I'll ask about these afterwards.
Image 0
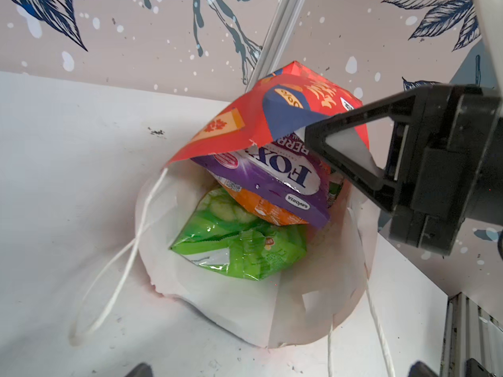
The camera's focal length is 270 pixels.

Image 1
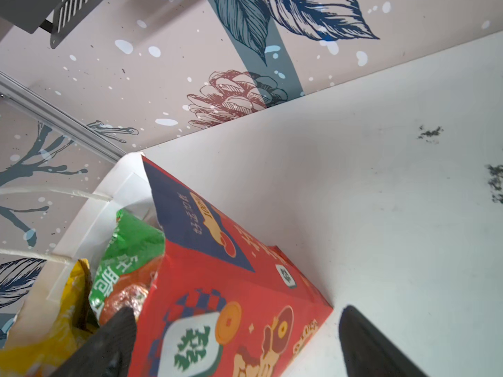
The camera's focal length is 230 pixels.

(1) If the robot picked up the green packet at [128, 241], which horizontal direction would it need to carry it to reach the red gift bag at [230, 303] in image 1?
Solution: right
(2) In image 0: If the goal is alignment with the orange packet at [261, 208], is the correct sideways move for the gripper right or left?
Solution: left
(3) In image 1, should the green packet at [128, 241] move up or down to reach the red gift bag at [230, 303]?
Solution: down
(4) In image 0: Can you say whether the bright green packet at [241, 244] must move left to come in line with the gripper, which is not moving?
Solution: no
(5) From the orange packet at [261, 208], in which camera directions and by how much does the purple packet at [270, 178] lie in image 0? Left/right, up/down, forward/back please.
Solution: right by 10 millimetres; up by 22 millimetres; back by 31 millimetres
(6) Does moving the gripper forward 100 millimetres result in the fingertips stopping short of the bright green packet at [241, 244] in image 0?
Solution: yes
